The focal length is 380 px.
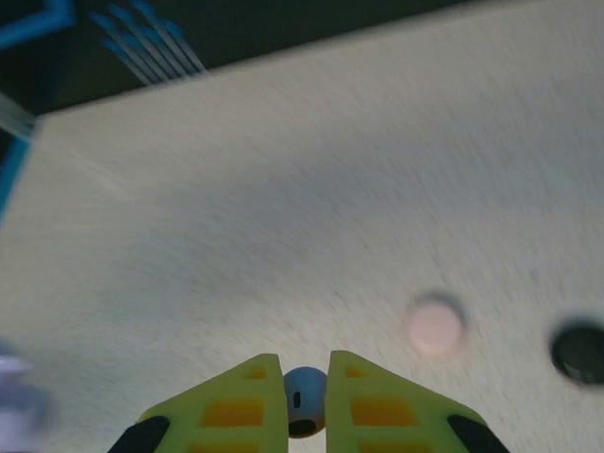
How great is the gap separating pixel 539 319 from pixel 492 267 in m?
0.056

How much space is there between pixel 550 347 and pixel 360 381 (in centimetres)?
29.9

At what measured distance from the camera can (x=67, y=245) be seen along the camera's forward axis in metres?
0.564

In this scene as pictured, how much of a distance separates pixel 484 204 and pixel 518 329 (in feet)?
0.395

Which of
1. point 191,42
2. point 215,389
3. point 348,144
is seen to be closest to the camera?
point 215,389

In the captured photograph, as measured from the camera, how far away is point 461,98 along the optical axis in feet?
1.394

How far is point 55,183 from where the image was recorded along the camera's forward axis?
2.105 ft

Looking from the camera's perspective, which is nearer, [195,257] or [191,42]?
[195,257]

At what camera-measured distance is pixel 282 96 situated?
527 millimetres

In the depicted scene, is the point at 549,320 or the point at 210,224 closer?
the point at 549,320

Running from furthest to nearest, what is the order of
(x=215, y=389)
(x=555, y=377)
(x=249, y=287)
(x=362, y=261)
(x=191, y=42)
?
(x=191, y=42)
(x=249, y=287)
(x=362, y=261)
(x=555, y=377)
(x=215, y=389)

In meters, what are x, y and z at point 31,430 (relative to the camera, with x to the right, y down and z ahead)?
(-0.093, 0.070, 0.128)

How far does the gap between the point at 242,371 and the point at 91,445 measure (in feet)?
1.496

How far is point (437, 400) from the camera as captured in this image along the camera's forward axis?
2.64 inches

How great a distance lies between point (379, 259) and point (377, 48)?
292mm

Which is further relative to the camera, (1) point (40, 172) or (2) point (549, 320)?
(1) point (40, 172)

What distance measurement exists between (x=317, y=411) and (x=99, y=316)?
1.609 feet

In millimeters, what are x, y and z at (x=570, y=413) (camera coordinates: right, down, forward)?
(201, 140, 282)

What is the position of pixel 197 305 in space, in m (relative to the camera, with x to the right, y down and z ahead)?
(-0.121, 0.092, 0.440)

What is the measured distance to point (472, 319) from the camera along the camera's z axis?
1.087 ft

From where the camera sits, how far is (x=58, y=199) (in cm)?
61.9

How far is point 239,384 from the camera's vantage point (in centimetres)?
7.4

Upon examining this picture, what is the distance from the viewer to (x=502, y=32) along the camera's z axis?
0.441m
